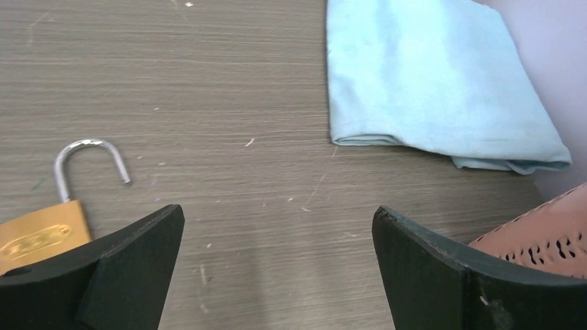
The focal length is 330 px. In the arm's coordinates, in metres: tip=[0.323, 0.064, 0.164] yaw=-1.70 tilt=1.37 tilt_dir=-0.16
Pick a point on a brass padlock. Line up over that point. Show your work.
Brass padlock: at (45, 233)
Where the gripper would land: (251, 276)
Gap right in the image ≈ -0.160 m
Gap up in the image ≈ 0.024 m
Image right, in the arm's axes = (cos(yaw), sin(yaw)) = (cos(-1.70), sin(-1.70)) = (-0.129, -0.992)
Image up, in the arm's axes = (-sin(yaw), cos(yaw)) = (0.992, -0.129)
Move = gap right × image right + gap up × image up = -0.160 × (-0.129, -0.992) + 0.024 × (0.992, -0.129) = (0.044, 0.156) m
New position = tip + move = (0.323, 0.064) + (0.044, 0.156) = (0.367, 0.220) m
Distance to move = √(0.044² + 0.156²) = 0.162 m
Lined up already (within 0.02 m)? 0.162 ≥ 0.02, so no
